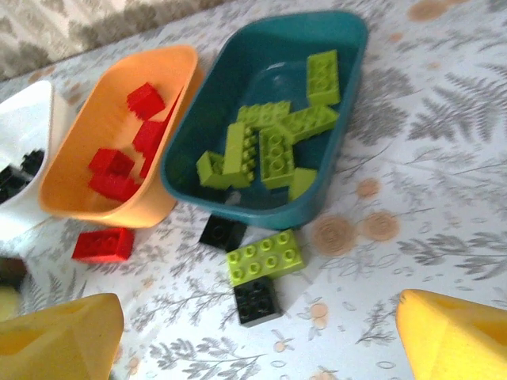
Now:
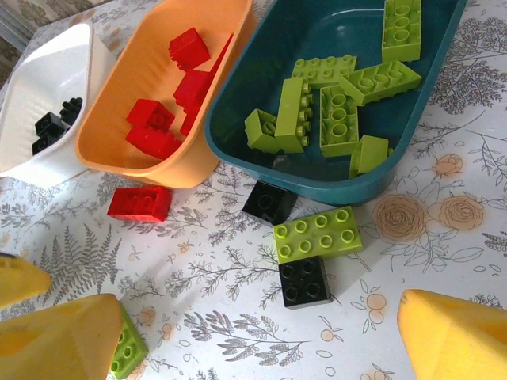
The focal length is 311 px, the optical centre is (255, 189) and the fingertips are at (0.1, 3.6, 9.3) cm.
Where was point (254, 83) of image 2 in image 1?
[204, 129]
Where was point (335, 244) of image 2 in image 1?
[279, 263]
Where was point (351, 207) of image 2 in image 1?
[291, 230]
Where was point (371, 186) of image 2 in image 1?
[303, 209]
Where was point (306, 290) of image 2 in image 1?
[257, 306]
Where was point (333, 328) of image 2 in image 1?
[284, 339]
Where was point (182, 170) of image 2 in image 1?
[143, 210]
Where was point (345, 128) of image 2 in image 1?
[283, 163]
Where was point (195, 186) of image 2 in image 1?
[155, 224]
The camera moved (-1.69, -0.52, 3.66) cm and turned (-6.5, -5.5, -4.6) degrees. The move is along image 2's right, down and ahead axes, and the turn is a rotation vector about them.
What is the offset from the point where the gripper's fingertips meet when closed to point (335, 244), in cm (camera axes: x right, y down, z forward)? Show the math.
Same point in image 1: (279, 263)
Lens distortion: small
With the camera's turn undone = (279, 263) rotated by (6.5, 5.5, 4.6) degrees = (304, 230)
Parallax in x = 304 - 335 = -31 px
Pixels from centre = 304 - 255 = 49 px
Depth = (focal length * move right - pixels from centre * move ahead) / parallax = (311 * (-1.69) - 49 * 3.66) / (-31) = (-525.59 - 179.34) / (-31) = -704.93 / (-31) = 22.7 cm
Right of the camera = (x - centre x) * depth / focal length = (335 - 255) * 22.7 / 311 = 5.8 cm
Down from the camera = (y - centre y) * depth / focal length = (244 - 189) * 22.7 / 311 = 4.0 cm
From the fingertips = (right, down, depth) - fingertips = (5.8, 4.0, 22.7) - (0.1, 3.6, 9.3) = (5.7, 0.4, 13.4) cm
Between the fingers? no
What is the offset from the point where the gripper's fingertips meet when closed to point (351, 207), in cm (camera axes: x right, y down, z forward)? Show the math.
Same point in image 1: (291, 230)
Lens distortion: small
With the camera's turn undone = (291, 230) rotated by (6.5, 5.5, 4.6) degrees = (319, 199)
Parallax in x = 319 - 351 = -32 px
Pixels from centre = 319 - 255 = 64 px
Depth = (focal length * move right - pixels from centre * move ahead) / parallax = (311 * (-1.69) - 64 * 3.66) / (-32) = (-525.59 - 234.24) / (-32) = -759.83 / (-32) = 23.7 cm
Right of the camera = (x - centre x) * depth / focal length = (351 - 255) * 23.7 / 311 = 7.3 cm
Down from the camera = (y - centre y) * depth / focal length = (207 - 189) * 23.7 / 311 = 1.4 cm
From the fingertips = (right, down, depth) - fingertips = (7.3, 1.4, 23.7) - (0.1, 3.6, 9.3) = (7.2, -2.2, 14.4) cm
Between the fingers? no
